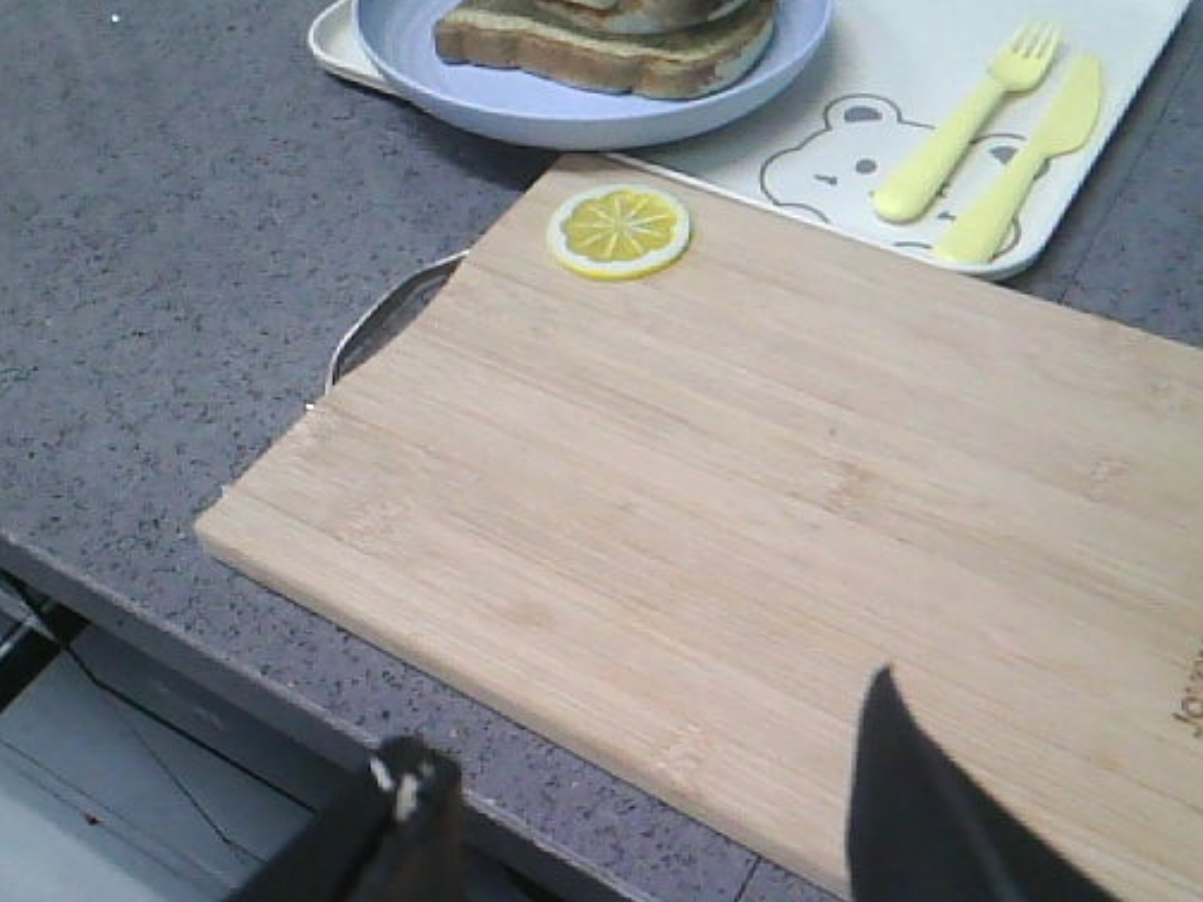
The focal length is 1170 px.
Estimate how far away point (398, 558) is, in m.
0.384
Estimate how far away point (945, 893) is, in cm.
8.3
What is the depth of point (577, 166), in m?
0.506
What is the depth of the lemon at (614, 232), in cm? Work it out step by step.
Actual size ≈ 5.7 cm
Endpoints: (548, 232), (689, 232)
Size in the image = 689 − 548 = 141 px
Depth = focal length × actual size ÷ size in the image = 1170 × 5.7 ÷ 141 = 47.3 cm
